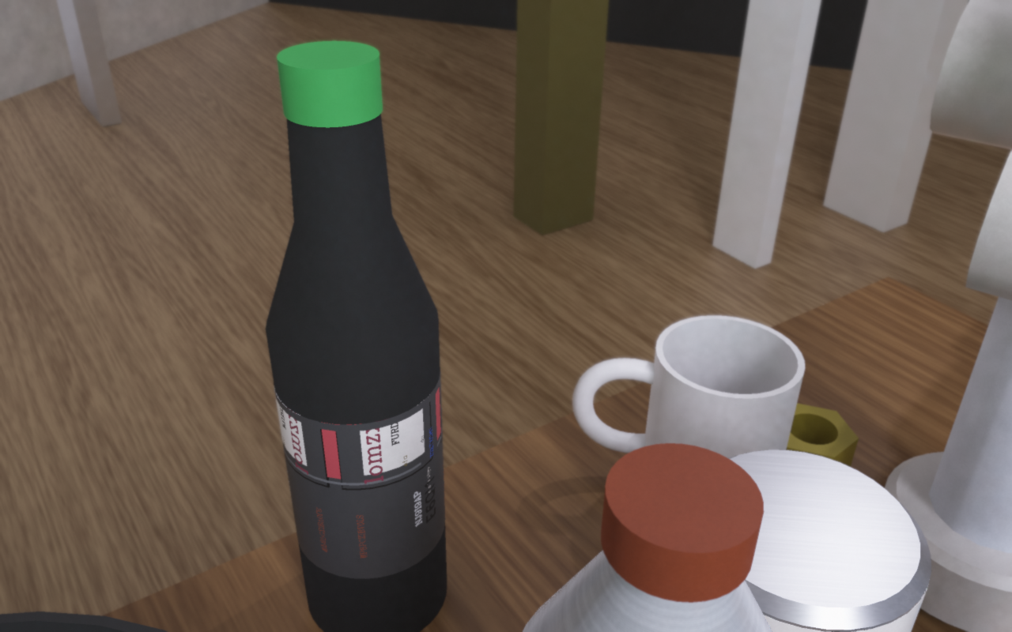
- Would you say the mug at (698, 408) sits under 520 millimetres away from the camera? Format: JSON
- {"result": true}
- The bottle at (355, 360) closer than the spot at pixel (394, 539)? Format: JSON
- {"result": true}
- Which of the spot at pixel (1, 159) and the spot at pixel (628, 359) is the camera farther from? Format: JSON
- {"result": "spot at pixel (1, 159)"}
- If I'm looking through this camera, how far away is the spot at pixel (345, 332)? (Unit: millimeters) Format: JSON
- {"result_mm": 288}
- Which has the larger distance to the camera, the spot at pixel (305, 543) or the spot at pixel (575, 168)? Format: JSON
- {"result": "spot at pixel (575, 168)"}
